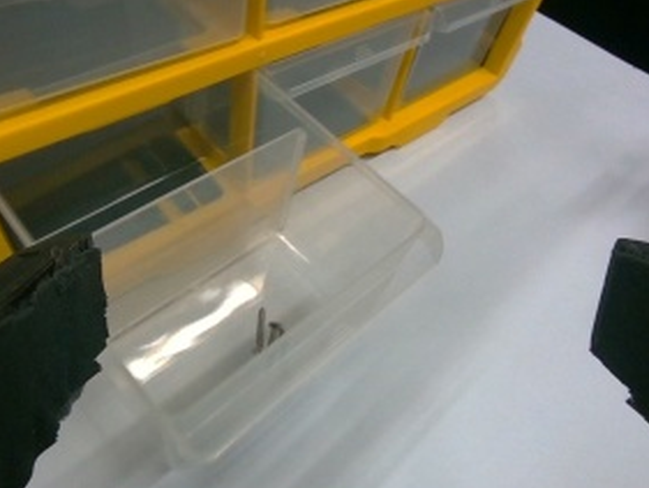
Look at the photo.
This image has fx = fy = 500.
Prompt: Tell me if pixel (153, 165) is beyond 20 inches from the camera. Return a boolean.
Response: False

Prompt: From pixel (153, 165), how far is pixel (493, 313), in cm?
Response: 21.2

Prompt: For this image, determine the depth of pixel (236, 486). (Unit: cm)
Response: 21.1

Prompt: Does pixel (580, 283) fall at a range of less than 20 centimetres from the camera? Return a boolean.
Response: False

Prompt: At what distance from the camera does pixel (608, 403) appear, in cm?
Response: 27.3

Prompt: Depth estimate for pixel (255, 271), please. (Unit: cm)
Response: 27.4

